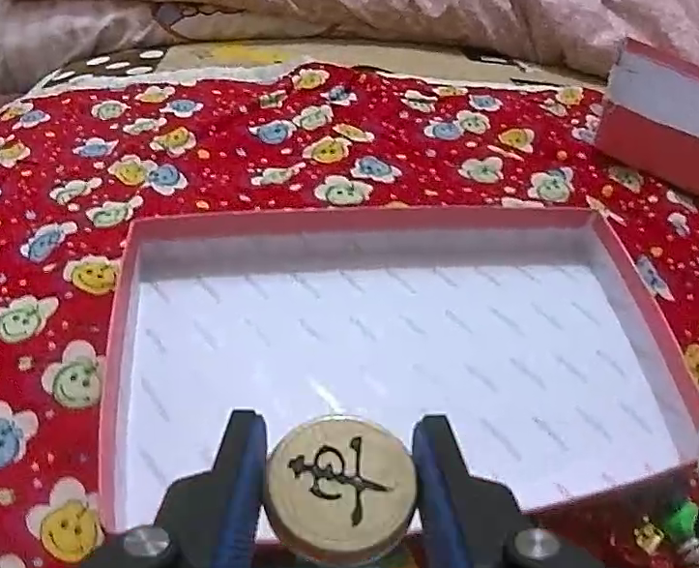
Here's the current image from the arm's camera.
Operator: Now determine: the red flower-print bedspread near x=201, y=158 or pixel x=523, y=479, which is farther from the camera?
Robot: Comparing how far the red flower-print bedspread near x=201, y=158 and pixel x=523, y=479 are from the camera, the farther is the red flower-print bedspread near x=201, y=158.
Operator: what is distance of pixel x=75, y=313 to the camera
In mm, please. A rough figure will do.
Robot: From the lens, pixel x=75, y=313 is about 291 millimetres away.
Operator: How far away does pixel x=72, y=321 sit from the point where this was shot (mm)? A rough figure will do.
Robot: The estimated depth of pixel x=72, y=321 from the camera is 287 millimetres.
Operator: Depth reading at pixel x=567, y=59 (mm)? A rough figure will do.
Robot: The image puts pixel x=567, y=59 at a depth of 749 millimetres.
Operator: Let me know whether pixel x=138, y=100 is farther from the camera than 280 millimetres. Answer yes or no.
Robot: yes
